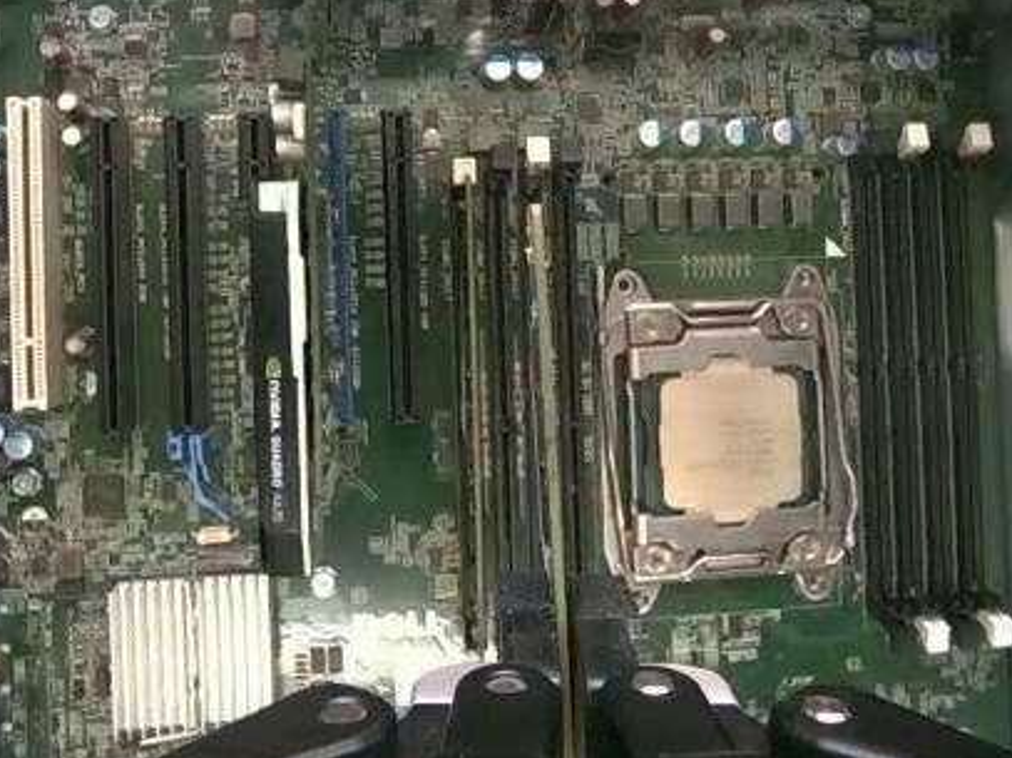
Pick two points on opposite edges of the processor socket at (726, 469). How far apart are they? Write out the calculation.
Physical span ≈ 8.2 cm
Edges: (716, 301), (733, 574)
Span in the image = √((733 − 716)² + (574 − 301)²) = 274 px
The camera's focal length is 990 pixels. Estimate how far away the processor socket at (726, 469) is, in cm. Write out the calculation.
Distance from the camera = focal length × physical span / span in the image = 990 × 8.2 / 274 = 29.6 cm
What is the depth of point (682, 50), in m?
0.302
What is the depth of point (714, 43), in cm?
29.5
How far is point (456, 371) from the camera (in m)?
0.291
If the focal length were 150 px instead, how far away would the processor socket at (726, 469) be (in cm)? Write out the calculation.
Distance from the camera = focal length × physical span / span in the image = 150 × 8.2 / 274 = 4.5 cm
